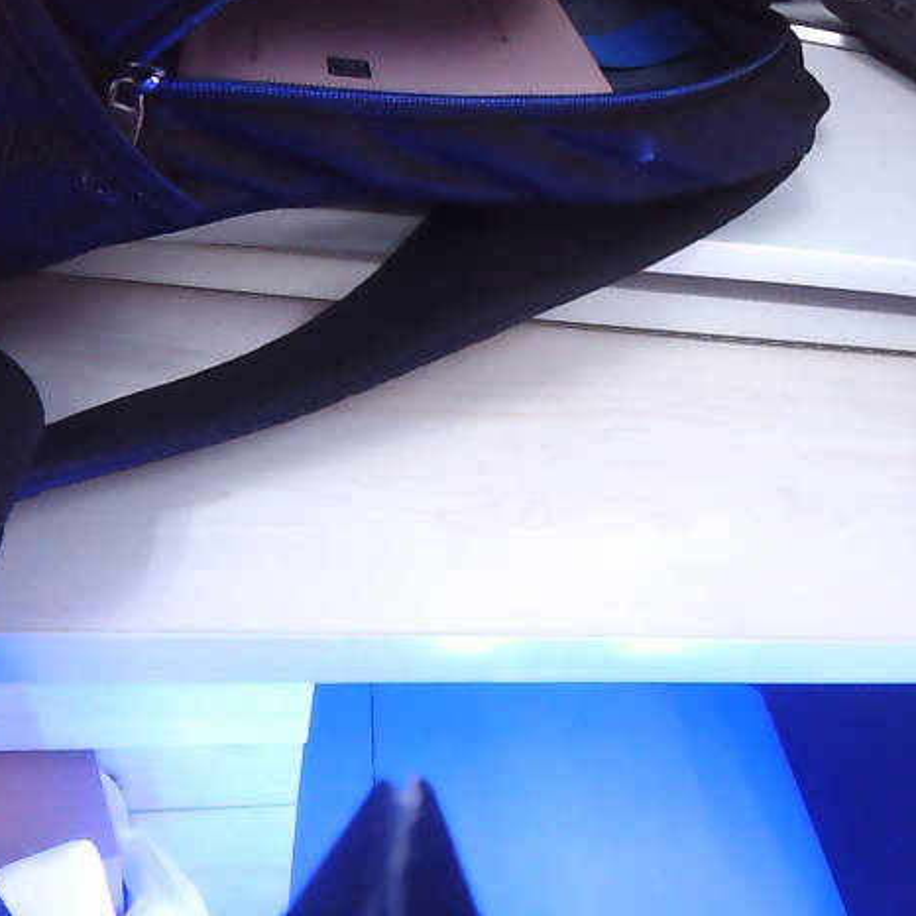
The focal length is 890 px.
the pale pinkish book at pixel column 382, row 32 sideways distance from gripper:
left 3.7 centimeters
the backpack at pixel column 500, row 142 sideways correction:
right 0.9 centimeters
Euclidean distance to the black strap at pixel column 339, row 346 from fingertips:
22.8 centimeters
fingertips to the backpack at pixel column 500, row 142 along approach axis:
22.9 centimeters
